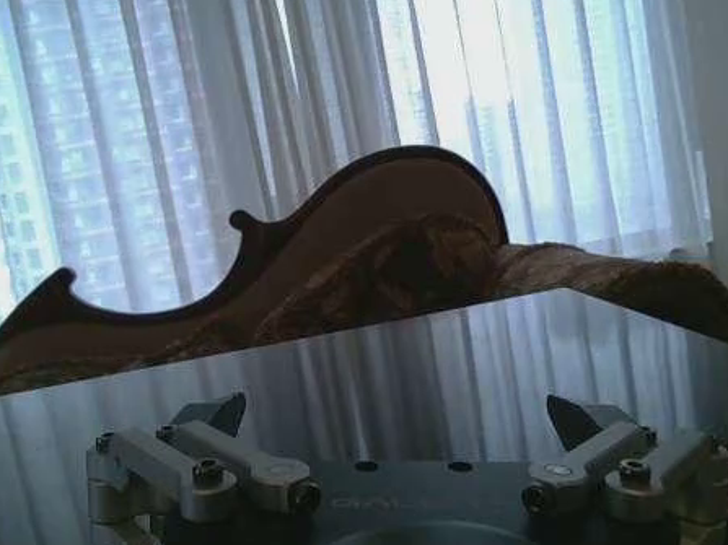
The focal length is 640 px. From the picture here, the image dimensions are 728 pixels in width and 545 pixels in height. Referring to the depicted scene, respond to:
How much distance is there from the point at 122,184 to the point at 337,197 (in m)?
0.997

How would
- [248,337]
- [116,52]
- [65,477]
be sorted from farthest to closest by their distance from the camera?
[116,52]
[248,337]
[65,477]

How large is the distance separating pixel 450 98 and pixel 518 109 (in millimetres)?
288

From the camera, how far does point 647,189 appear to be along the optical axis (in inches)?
105.11

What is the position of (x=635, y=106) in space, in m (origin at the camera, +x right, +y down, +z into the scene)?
(1.142, -0.699, 2.639)

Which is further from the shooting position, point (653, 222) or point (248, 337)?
point (653, 222)

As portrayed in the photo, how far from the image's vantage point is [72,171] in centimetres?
241.4

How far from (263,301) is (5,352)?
75.5cm

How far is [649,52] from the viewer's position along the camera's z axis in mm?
2640

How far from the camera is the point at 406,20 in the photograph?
2522 mm

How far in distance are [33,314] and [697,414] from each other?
190.0 cm

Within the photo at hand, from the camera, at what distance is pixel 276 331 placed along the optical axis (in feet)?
5.493

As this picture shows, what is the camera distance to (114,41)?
2.389 meters

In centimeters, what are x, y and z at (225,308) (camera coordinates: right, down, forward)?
(-41.2, 10.6, 190.8)

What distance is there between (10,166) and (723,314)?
2390mm

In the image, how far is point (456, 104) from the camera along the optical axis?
257.3 cm

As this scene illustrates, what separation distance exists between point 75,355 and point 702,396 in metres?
1.738

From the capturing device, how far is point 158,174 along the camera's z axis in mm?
2451

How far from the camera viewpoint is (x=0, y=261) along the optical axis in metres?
2.414

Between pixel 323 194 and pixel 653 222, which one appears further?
pixel 653 222

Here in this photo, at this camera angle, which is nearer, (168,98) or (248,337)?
(248,337)

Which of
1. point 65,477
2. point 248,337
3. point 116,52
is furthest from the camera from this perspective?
point 116,52

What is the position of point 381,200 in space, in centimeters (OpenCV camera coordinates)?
(5.4, -21.6, 190.4)
